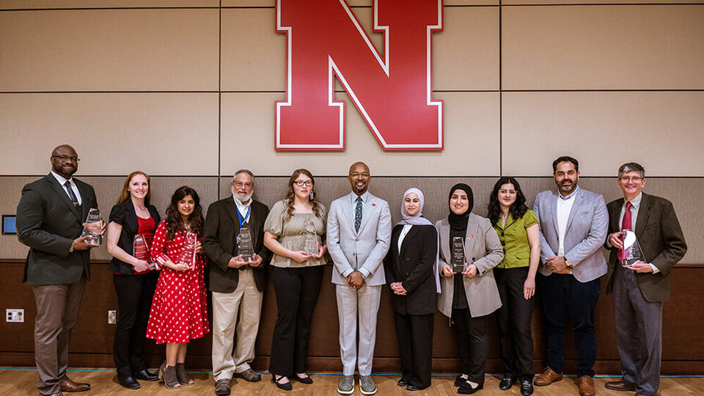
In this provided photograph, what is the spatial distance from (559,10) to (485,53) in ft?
2.74

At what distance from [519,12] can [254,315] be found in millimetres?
3751

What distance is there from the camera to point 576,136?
381cm

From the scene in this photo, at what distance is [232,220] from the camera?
3.36 meters

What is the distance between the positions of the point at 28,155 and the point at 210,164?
180cm

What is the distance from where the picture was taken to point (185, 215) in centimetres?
334

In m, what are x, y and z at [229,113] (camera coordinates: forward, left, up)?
(3.88, 1.19, 0.82)

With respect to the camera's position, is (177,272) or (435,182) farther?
(435,182)

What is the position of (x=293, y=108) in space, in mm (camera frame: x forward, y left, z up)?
(3830, 559, 862)

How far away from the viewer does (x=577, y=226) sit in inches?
129

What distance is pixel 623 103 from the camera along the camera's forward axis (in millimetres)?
3807

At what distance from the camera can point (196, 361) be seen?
3721 mm

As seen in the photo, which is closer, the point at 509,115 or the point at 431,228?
the point at 431,228

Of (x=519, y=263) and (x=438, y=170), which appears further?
(x=438, y=170)

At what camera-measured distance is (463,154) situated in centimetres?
382

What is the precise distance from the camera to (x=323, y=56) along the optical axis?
3.84 meters

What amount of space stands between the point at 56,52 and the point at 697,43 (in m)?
6.22

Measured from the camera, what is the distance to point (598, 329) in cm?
367

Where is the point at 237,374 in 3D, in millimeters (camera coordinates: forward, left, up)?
(3520, 1012, -1555)

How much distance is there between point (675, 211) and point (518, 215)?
175 centimetres

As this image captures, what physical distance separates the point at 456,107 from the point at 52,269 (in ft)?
12.0
